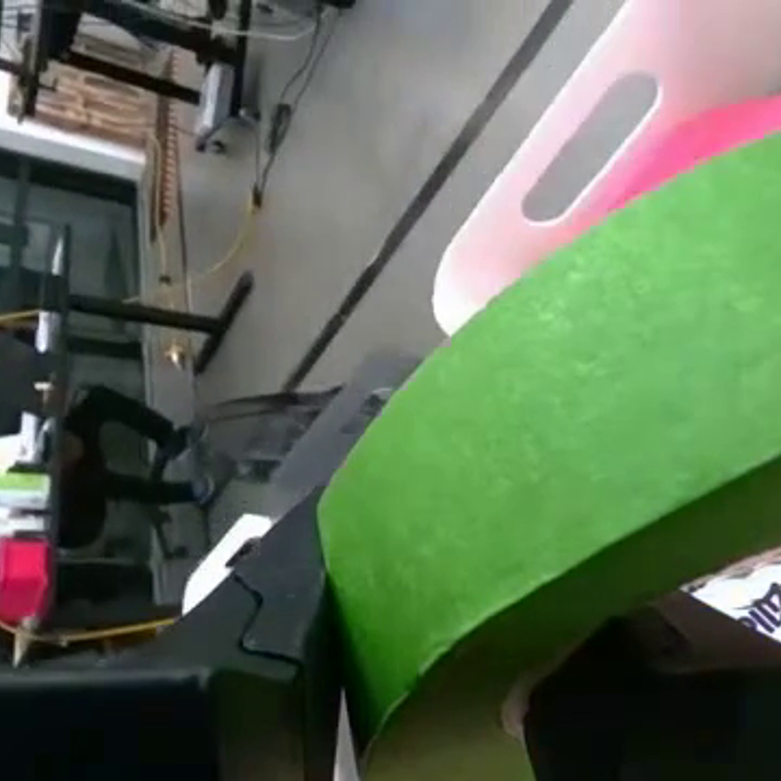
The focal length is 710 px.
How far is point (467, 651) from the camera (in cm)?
6.1
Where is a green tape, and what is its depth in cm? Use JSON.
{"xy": [753, 369], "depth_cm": 5.0}
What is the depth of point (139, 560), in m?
3.824
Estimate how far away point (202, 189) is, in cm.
404.2
